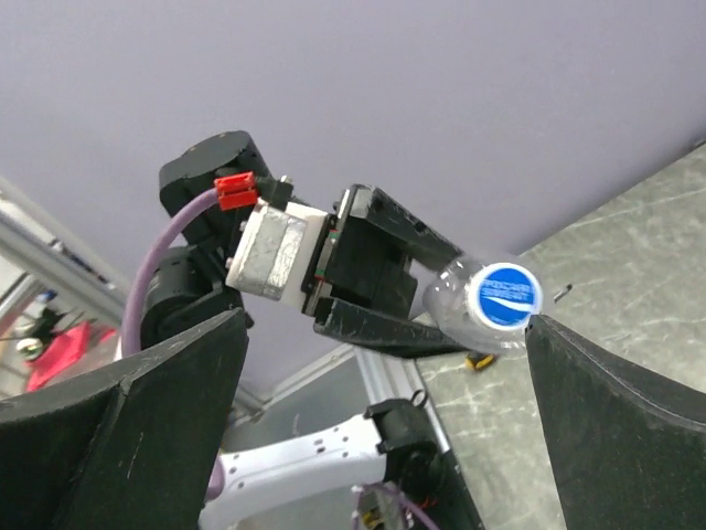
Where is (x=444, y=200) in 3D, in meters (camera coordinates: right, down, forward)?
(0.142, -0.100, 0.732)

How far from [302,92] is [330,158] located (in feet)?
0.311

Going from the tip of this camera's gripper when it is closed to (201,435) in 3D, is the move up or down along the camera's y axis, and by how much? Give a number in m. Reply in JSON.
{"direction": "down", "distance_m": 0.024}

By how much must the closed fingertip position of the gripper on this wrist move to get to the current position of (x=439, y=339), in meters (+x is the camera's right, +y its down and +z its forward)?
(0.044, 0.028, 0.144)

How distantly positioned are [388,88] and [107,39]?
1.049ft

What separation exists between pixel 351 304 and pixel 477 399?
0.466 meters

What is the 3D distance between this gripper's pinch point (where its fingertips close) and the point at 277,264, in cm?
10.0

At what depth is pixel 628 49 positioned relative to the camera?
0.650m

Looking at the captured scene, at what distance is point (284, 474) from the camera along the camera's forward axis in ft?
1.639

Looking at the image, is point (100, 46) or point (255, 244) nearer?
point (255, 244)

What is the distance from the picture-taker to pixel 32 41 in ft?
1.727

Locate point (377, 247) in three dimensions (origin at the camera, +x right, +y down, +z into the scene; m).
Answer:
(0.016, -0.011, 0.306)

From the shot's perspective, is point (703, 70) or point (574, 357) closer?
point (574, 357)

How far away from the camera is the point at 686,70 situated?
2.257 ft

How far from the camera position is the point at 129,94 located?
570mm

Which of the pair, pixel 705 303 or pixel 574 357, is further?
pixel 705 303

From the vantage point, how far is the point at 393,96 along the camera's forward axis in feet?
2.056

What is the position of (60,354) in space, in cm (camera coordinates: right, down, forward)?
(-74.3, 22.9, 129.6)

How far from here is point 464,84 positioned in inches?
25.02

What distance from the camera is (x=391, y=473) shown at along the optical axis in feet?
1.762

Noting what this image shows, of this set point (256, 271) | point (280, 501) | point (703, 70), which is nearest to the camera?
point (256, 271)

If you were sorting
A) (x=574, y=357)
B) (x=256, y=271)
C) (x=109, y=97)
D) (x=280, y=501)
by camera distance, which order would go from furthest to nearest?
(x=109, y=97), (x=280, y=501), (x=256, y=271), (x=574, y=357)

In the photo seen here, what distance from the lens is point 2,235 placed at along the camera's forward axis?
609mm

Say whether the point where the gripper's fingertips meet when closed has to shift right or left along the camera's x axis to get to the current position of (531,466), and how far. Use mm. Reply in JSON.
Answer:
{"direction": "right", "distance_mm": 211}

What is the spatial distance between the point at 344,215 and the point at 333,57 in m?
0.379

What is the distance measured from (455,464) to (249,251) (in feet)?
1.682

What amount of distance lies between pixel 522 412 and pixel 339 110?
1.531ft
